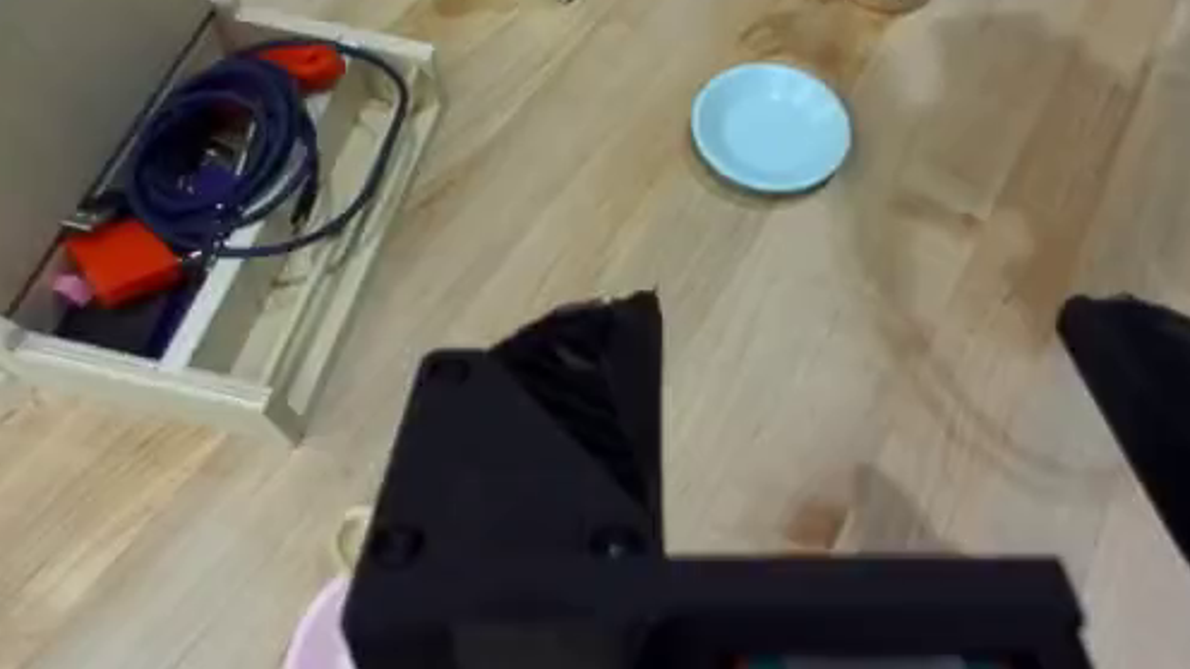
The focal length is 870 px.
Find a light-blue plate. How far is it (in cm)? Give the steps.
Location: (771, 113)
Edge pixels: (692, 128), (850, 128)
Span in pixels = 850 - 692 = 158 px
True span: about 8.0 cm
Distance from the camera = focal length * true span / span in pixels = 870 * 8.0 / 158 = 44.1 cm
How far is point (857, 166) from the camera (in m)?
0.438
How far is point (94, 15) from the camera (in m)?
0.342
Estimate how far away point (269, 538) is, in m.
0.330
